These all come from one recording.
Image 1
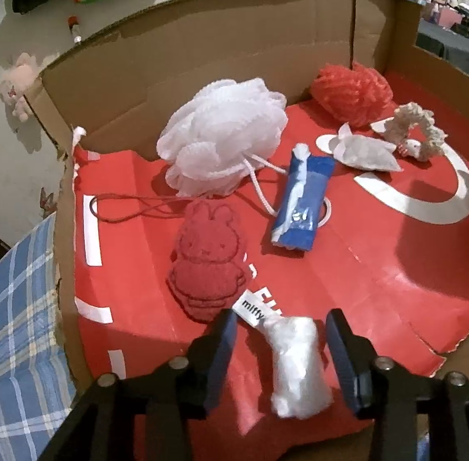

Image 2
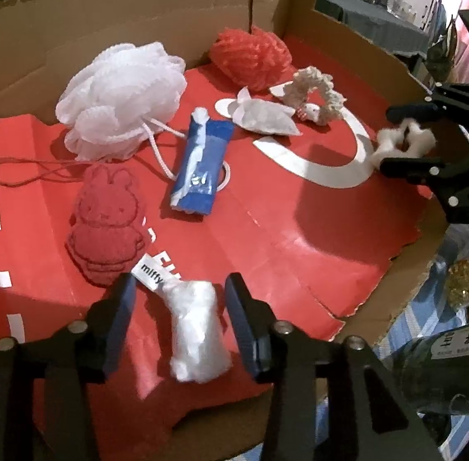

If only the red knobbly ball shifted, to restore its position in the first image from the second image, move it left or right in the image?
right
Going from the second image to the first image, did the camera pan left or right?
left
